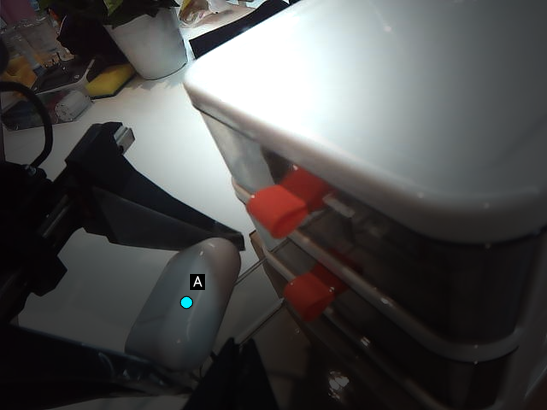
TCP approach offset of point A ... 1.8 inches
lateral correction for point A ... 1.1 inches left
